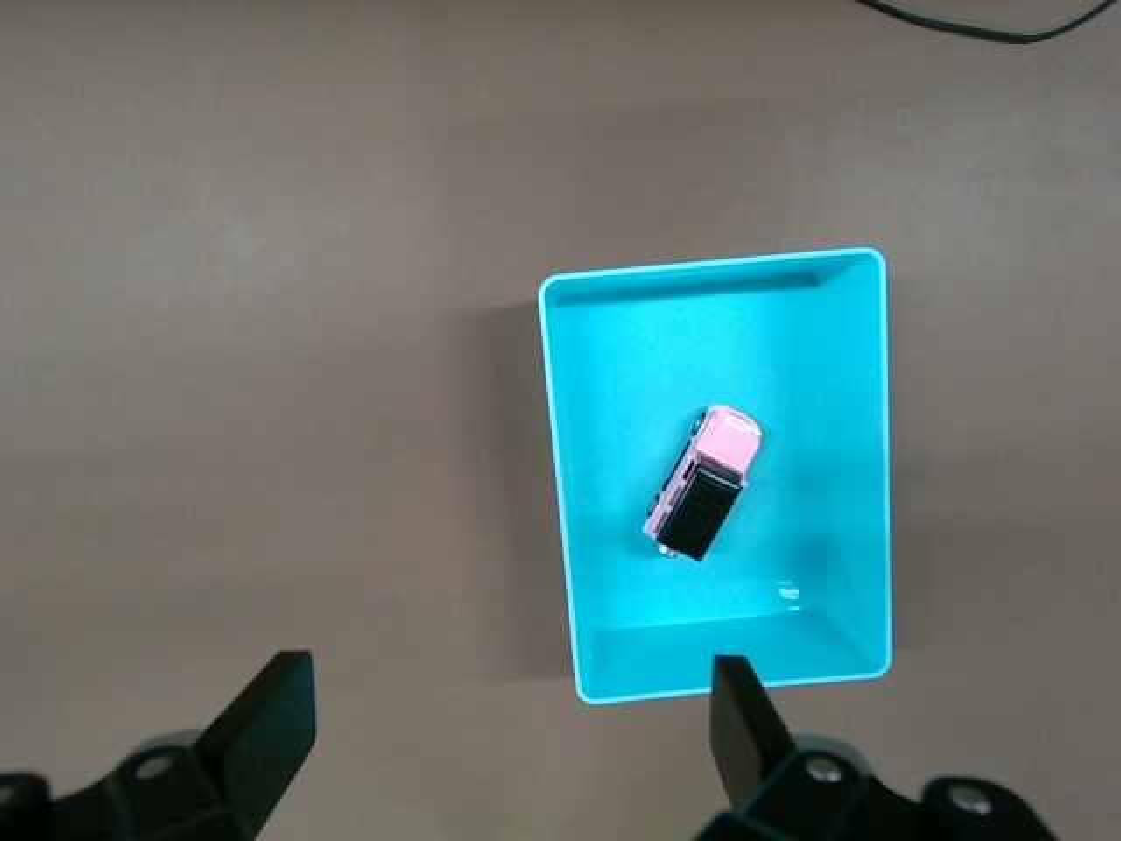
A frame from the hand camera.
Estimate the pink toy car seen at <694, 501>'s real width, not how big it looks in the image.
5.4 cm
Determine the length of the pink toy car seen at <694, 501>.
13.3 cm
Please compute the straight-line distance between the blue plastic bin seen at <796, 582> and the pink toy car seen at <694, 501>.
14.4 cm
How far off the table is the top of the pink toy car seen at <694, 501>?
5.0 cm
